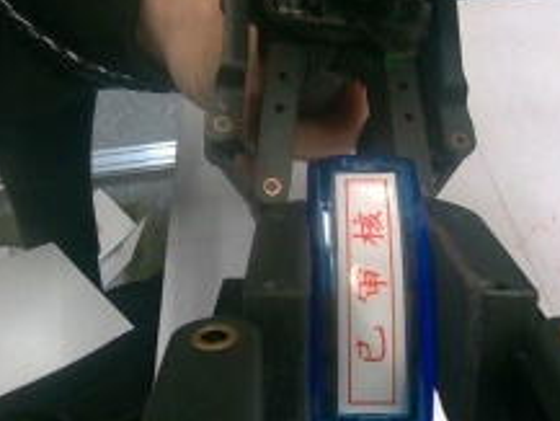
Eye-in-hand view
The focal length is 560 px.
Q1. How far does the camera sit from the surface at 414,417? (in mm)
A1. Maybe 81 mm.

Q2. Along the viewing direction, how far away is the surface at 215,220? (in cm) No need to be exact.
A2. About 34 cm.

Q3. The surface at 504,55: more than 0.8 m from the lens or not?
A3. no

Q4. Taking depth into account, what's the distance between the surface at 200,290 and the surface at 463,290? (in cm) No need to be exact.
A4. I'd say 24 cm.

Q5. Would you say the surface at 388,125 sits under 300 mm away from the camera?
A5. yes

